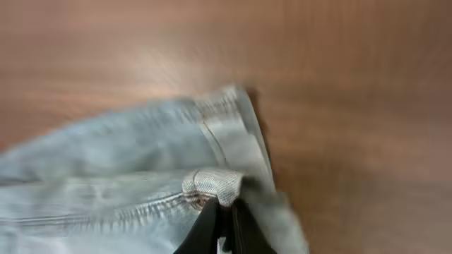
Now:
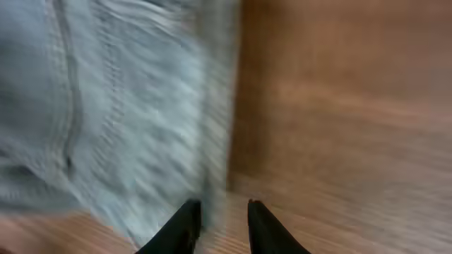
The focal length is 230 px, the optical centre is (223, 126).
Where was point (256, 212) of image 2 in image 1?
on the gripper
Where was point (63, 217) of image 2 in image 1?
out of view
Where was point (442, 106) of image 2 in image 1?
out of view
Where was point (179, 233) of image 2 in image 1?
on the gripper
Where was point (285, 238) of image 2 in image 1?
on the gripper
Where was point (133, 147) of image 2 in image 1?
out of view
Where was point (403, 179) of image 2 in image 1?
out of view
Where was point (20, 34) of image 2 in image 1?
out of view
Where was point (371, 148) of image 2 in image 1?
out of view
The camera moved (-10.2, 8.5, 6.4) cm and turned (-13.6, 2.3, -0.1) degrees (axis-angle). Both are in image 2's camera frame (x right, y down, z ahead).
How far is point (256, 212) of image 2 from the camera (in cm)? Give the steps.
Match in image 1: it moves with the camera, so can't triangulate
Estimated depth ≈ 7.8 cm
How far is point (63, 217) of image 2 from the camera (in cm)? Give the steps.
Match in image 1: out of view, so can't triangulate
Estimated depth ≈ 28.3 cm
